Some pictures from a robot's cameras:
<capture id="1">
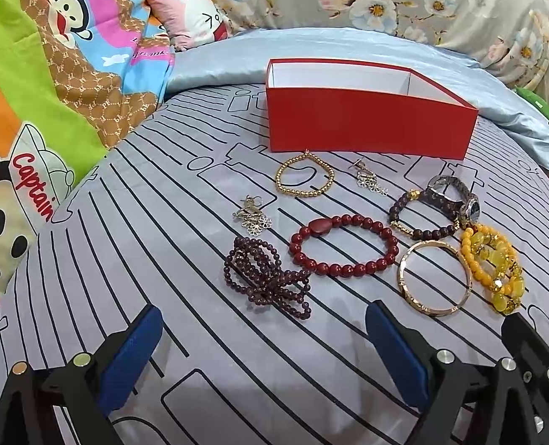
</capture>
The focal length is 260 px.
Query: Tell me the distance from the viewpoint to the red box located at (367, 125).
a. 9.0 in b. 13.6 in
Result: a. 9.0 in
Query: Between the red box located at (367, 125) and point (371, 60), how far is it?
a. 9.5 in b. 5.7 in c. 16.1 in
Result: c. 16.1 in
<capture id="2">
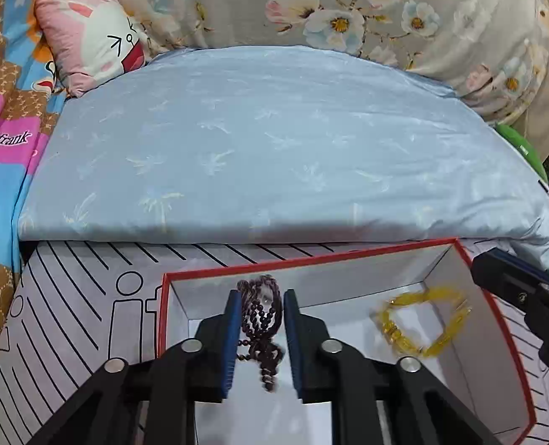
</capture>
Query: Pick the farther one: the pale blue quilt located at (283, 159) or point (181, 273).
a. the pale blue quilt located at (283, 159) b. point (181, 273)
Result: a. the pale blue quilt located at (283, 159)
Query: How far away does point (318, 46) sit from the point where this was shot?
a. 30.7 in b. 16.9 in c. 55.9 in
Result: a. 30.7 in
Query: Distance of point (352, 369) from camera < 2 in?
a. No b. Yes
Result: a. No
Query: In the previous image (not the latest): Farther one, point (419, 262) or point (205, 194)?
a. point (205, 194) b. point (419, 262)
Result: a. point (205, 194)
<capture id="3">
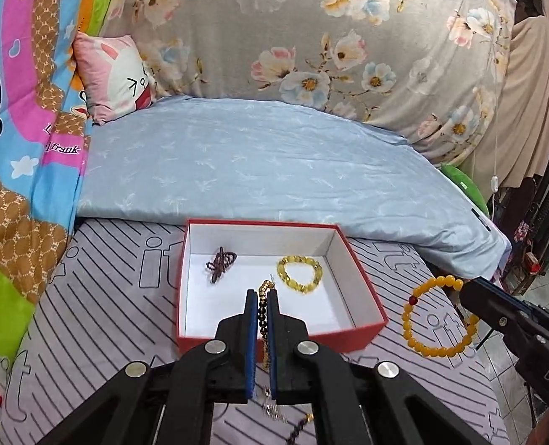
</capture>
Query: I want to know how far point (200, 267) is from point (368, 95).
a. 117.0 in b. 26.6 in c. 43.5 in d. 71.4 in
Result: c. 43.5 in
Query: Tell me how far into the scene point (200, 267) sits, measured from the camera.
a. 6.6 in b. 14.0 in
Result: b. 14.0 in
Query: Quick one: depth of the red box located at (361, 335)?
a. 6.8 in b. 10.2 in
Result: b. 10.2 in
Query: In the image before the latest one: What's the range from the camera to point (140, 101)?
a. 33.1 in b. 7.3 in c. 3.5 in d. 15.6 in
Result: d. 15.6 in
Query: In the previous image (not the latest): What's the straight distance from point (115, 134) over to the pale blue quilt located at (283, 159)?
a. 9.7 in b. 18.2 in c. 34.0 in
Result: a. 9.7 in
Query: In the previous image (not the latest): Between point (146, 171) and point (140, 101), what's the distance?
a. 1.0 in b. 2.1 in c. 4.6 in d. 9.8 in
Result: d. 9.8 in
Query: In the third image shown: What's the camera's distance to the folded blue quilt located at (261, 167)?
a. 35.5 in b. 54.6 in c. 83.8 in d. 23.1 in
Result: d. 23.1 in
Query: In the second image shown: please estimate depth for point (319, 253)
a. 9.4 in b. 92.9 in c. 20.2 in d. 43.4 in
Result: a. 9.4 in
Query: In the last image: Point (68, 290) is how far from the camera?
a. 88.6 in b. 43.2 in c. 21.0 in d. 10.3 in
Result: d. 10.3 in
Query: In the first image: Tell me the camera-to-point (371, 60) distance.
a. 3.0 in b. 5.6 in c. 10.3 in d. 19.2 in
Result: d. 19.2 in
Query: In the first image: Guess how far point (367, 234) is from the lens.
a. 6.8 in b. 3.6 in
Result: a. 6.8 in
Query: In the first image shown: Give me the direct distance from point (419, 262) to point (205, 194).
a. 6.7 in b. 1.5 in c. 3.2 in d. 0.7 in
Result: a. 6.7 in
